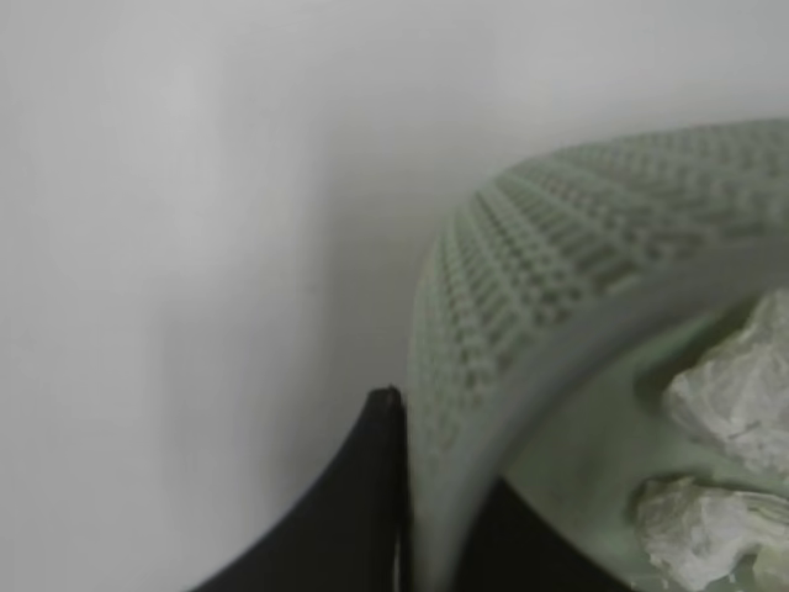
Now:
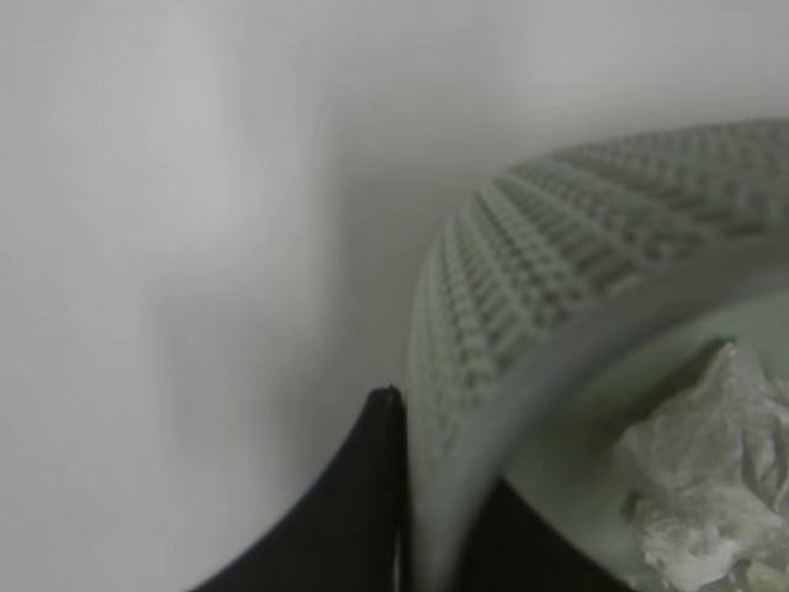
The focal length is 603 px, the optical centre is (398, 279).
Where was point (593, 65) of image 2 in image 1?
out of view
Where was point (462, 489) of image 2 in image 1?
on the gripper
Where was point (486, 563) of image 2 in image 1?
on the gripper
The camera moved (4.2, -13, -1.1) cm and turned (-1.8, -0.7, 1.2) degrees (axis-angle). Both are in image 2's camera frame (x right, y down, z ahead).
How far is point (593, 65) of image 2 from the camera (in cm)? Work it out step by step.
In image 1: out of view, so can't triangulate
Estimated depth ≈ 15.6 cm
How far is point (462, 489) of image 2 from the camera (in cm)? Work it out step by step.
In image 1: it moves with the camera, so can't triangulate
Estimated depth ≈ 8.3 cm
